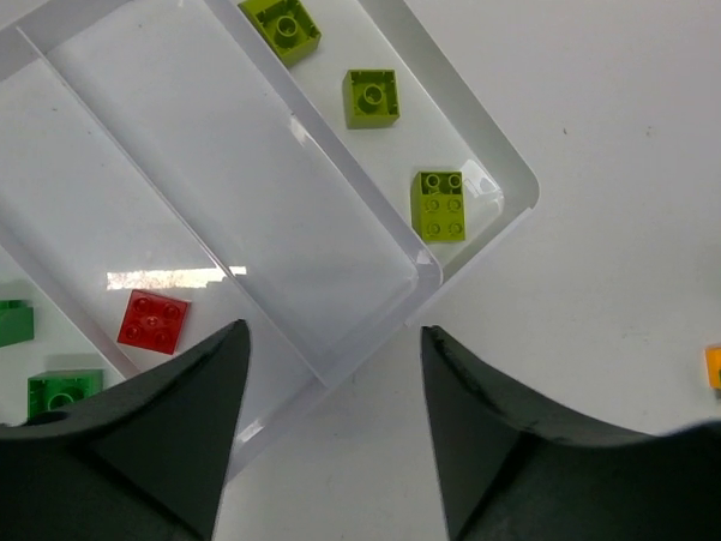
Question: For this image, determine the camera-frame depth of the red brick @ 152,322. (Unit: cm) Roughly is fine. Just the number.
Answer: 27

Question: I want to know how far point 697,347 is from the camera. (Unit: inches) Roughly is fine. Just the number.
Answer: 16

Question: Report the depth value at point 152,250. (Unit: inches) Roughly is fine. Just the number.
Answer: 11

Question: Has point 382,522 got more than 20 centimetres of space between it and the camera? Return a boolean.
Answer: true

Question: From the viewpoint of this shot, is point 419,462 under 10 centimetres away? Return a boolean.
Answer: false

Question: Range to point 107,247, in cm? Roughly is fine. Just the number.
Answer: 28

